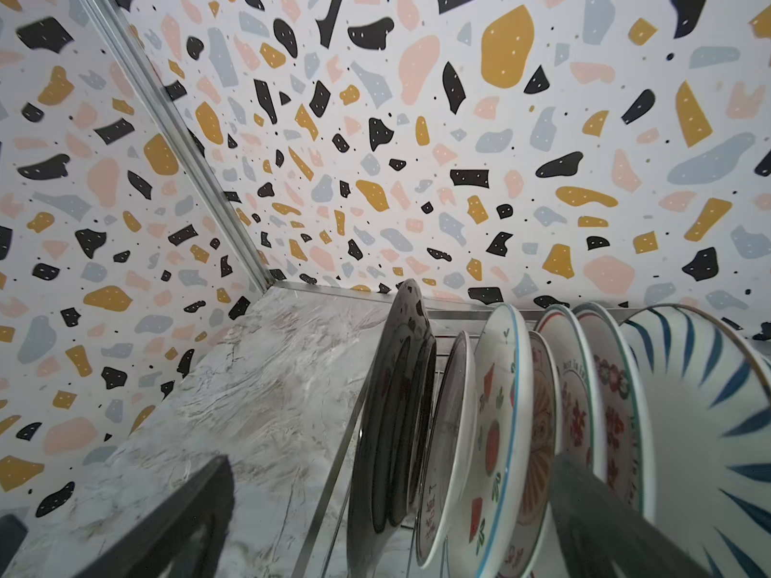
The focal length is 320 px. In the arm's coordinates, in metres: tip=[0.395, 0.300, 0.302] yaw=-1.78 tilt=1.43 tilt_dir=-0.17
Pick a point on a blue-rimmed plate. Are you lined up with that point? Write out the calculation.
Blue-rimmed plate: pixel (485, 514)
Going straight down, the gripper lands: below the image
Offset right in the image ≈ 0.023 m
Offset up in the image ≈ 0.039 m
Image right, in the arm's axes = (cos(yaw), sin(yaw)) = (cos(-1.78), sin(-1.78)) = (-0.208, -0.978)
Image up, in the arm's axes = (-sin(yaw), cos(yaw)) = (0.978, -0.208)
Move = offset right * image right + offset up * image up = 0.023 * (-0.208, -0.978) + 0.039 * (0.978, -0.208) = (0.033, -0.031) m
Target = tip + move = (0.395, 0.300) + (0.033, -0.031) = (0.428, 0.269) m
Length of the move = sqrt(0.033^2 + (-0.031)^2) = 0.045 m
Lined up (within 0.02 m)? 0.045 >= 0.02, so no
